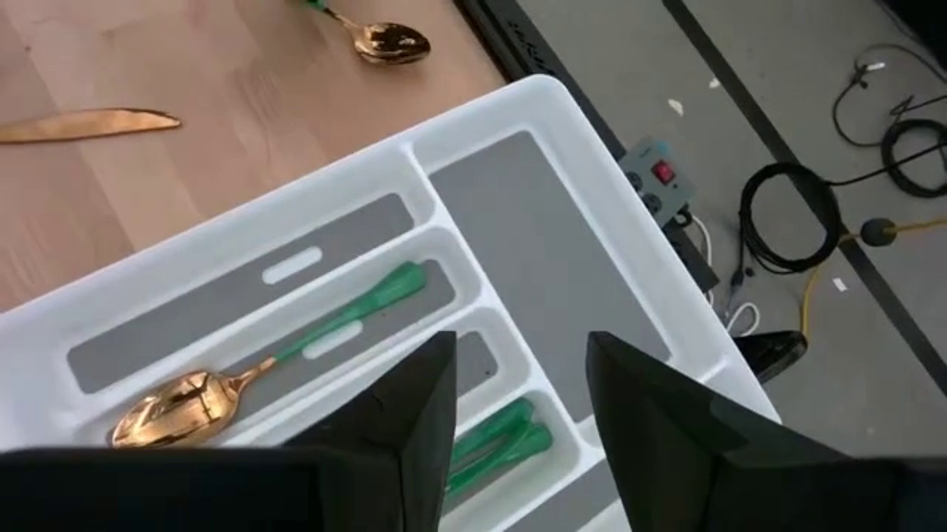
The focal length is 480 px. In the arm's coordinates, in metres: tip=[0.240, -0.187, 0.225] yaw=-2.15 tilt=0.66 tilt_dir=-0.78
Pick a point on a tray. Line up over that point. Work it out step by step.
Tray: at (592, 148)
Where the gripper would land: (440, 387)
Gap right in the picture ≈ 0.100 m
Gap up in the picture ≈ 0.165 m
Picture right, in the arm's axes = (cos(yaw), sin(yaw)) = (cos(-2.15), sin(-2.15)) = (-0.547, -0.837)
Picture up, in the arm's axes = (-sin(yaw), cos(yaw)) = (0.837, -0.547)
Move = gap right × picture right + gap up × picture up = 0.100 × (-0.547, -0.837) + 0.165 × (0.837, -0.547) = (0.083, -0.174) m
Goal = tip + move = (0.240, -0.187) + (0.083, -0.174) = (0.323, -0.361) m
Distance to move = √(0.083² + (-0.174)²) = 0.193 m
Lined up to begin with (within 0.02 m)? 0.193 ≥ 0.02, so no
